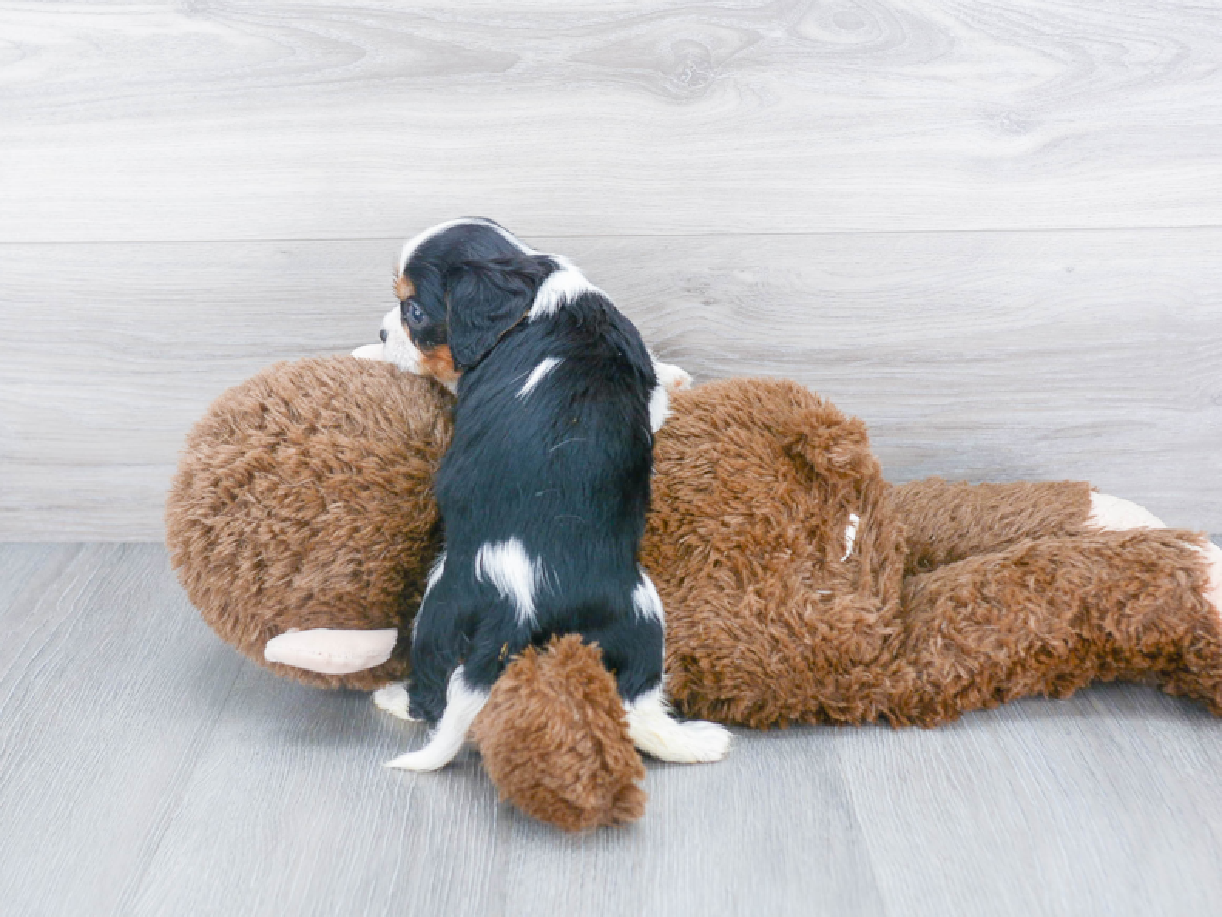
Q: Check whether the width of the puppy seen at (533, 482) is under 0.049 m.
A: No
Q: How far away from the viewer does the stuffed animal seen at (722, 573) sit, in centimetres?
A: 81.4 cm
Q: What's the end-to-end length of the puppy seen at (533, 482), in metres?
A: 0.266 m
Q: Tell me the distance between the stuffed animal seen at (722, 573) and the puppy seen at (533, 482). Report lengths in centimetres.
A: 12.4 cm
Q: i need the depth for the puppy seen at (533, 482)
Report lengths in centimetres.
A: 75.4 cm
